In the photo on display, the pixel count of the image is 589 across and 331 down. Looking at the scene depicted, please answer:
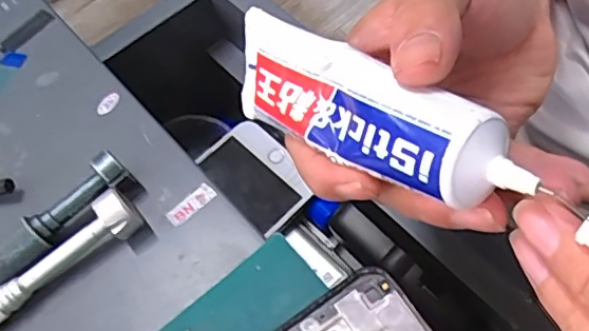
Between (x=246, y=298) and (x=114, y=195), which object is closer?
(x=246, y=298)

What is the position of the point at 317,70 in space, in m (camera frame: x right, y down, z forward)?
(0.008, -0.034, 0.209)

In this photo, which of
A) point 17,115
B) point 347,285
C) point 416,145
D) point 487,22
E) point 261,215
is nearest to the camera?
point 416,145

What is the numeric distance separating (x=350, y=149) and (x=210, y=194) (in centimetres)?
7.8

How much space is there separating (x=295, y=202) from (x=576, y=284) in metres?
0.255

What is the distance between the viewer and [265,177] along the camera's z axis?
41.0 centimetres

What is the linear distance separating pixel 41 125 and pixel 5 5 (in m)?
0.093

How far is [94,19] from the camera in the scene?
1484 mm

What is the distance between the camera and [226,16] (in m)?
0.406

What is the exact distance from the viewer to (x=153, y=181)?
10.32 inches

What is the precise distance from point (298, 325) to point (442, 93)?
0.085 metres

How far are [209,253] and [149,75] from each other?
0.213 m

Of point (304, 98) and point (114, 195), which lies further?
point (114, 195)

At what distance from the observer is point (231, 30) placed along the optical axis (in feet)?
1.355

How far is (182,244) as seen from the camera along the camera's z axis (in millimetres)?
244

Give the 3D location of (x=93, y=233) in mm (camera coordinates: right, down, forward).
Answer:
(-74, 25, 242)

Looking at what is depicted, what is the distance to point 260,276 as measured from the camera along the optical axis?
21.1 centimetres

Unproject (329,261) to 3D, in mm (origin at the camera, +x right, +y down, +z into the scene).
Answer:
(23, 60, 383)

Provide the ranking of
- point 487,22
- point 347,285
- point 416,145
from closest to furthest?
point 416,145 < point 347,285 < point 487,22

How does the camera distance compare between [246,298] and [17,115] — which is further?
[17,115]

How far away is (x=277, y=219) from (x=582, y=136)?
19.8cm

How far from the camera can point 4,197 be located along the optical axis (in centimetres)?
27.1

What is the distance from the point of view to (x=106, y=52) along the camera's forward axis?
378mm
